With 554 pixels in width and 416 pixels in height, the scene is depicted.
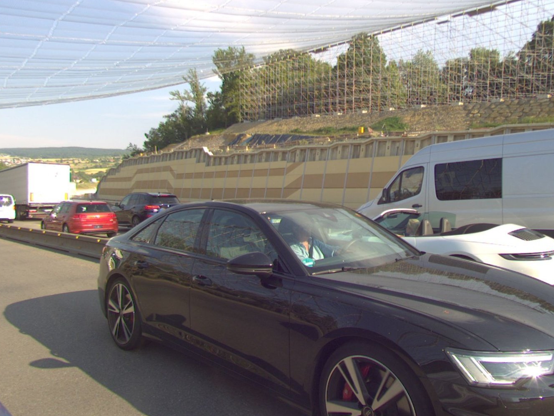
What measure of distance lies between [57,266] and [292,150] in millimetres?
69408

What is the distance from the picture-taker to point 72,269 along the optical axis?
30.3 ft

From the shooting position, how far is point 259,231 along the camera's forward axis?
201 inches

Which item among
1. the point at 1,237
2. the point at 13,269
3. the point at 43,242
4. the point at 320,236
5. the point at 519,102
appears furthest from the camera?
the point at 519,102

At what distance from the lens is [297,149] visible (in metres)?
76.6

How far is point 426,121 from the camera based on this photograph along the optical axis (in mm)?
74736

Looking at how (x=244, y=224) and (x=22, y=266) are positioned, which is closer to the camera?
(x=244, y=224)

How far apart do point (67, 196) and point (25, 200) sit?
2568 millimetres

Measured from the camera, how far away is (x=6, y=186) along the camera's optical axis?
35641 mm

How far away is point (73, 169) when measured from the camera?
105ft

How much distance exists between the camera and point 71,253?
12005 mm

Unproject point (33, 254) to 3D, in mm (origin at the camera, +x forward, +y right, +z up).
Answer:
(12058, -6580, -1229)

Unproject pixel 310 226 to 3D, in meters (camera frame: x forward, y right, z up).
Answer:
(4.44, 0.38, -0.20)

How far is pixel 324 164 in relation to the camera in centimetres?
7179

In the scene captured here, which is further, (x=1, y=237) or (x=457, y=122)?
(x=457, y=122)

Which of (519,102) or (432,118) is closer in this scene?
(519,102)

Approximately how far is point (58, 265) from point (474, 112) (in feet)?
242

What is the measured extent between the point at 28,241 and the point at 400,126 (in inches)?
2827

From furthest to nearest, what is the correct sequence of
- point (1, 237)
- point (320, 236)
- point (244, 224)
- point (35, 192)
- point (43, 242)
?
1. point (35, 192)
2. point (1, 237)
3. point (43, 242)
4. point (244, 224)
5. point (320, 236)

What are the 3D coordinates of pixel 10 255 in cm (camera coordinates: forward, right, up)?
(1200, -714, -124)

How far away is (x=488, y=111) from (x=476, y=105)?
318cm

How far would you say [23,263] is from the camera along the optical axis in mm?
10373

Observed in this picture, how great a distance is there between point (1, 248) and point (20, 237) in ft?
8.19
